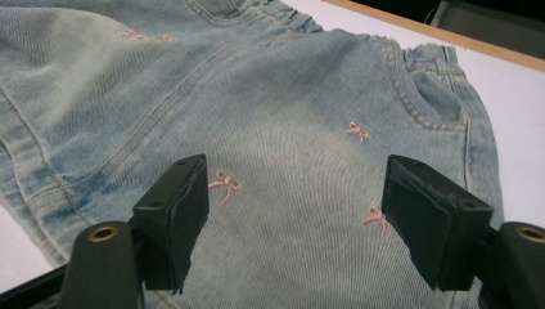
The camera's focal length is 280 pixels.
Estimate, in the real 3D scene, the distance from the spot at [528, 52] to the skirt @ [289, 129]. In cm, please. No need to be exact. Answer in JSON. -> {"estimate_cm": 175}
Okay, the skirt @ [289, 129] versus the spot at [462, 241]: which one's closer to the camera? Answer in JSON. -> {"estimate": "spot at [462, 241]"}
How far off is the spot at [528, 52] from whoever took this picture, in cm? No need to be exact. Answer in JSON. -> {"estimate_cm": 134}
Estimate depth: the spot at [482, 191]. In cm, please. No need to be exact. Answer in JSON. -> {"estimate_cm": 17}
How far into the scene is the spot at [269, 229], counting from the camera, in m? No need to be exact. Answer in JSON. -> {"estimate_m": 0.15}
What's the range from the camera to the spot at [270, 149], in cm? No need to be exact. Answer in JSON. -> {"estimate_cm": 17}
